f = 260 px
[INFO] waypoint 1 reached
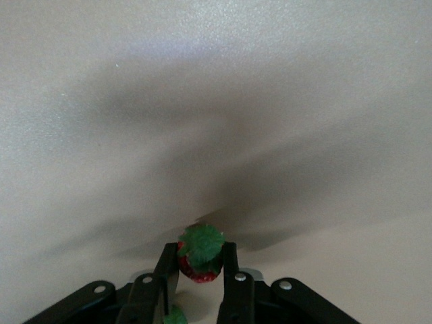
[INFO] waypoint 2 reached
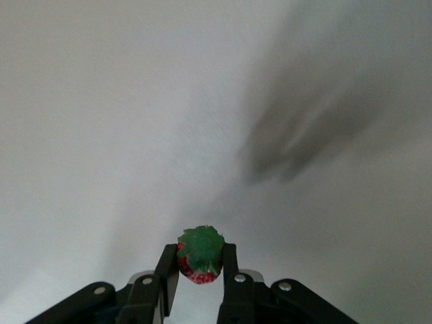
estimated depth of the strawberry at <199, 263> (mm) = 148
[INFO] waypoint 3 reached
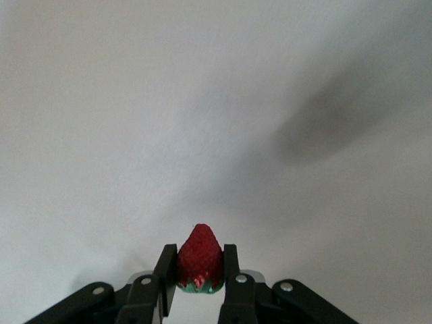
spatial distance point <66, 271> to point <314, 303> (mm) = 473
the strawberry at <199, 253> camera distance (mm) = 142
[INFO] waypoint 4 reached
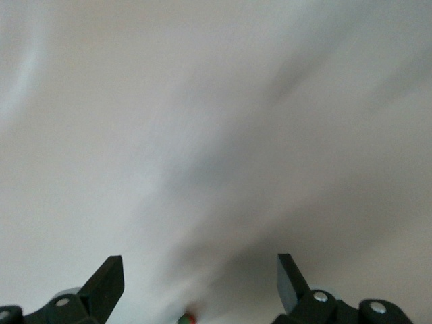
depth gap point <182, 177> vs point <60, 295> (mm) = 111
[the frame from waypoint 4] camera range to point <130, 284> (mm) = 262
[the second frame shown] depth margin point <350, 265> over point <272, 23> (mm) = 65
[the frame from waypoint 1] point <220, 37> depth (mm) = 123
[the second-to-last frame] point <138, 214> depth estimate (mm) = 322
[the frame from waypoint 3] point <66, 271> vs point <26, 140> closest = point <26, 140>
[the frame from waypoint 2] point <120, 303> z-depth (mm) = 107
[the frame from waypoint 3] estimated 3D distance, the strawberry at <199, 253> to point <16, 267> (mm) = 539
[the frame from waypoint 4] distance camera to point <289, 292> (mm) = 122
